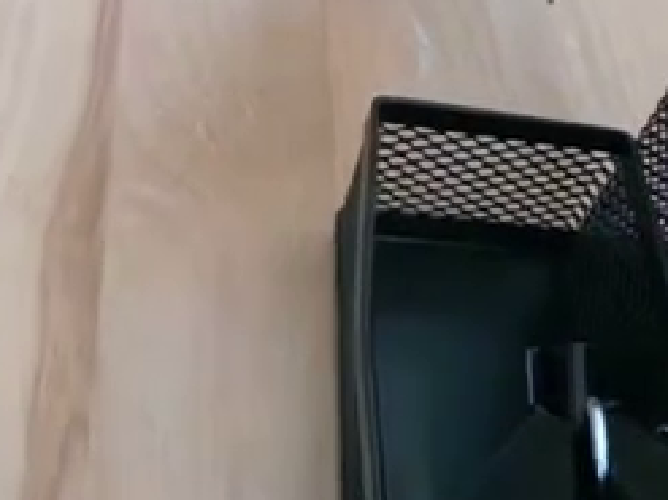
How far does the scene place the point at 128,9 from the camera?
21.5 centimetres

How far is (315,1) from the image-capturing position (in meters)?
0.230

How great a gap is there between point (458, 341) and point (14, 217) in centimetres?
8.7

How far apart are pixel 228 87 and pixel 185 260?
49 millimetres

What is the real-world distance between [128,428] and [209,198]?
53 millimetres

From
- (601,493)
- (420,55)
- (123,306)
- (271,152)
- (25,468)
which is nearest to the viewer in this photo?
(601,493)

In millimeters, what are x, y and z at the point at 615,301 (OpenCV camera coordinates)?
(53, 10, 159)

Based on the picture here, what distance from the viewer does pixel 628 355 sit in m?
0.151

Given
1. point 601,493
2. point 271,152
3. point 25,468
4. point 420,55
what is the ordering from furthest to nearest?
point 420,55 > point 271,152 > point 25,468 > point 601,493

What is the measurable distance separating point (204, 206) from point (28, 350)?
4.4cm

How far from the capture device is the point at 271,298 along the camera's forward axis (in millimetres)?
176

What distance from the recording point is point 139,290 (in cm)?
17.2

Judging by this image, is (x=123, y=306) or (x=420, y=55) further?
(x=420, y=55)

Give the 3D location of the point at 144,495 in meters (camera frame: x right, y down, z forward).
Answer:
(-0.031, 0.041, 0.149)

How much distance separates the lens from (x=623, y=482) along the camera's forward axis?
0.079 meters

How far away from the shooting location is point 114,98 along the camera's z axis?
0.651 ft

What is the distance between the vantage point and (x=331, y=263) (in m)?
0.183

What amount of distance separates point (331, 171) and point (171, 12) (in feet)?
0.187

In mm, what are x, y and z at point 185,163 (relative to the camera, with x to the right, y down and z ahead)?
(-30, -18, 192)

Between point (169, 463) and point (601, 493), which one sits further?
point (169, 463)

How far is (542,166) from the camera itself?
17.0cm
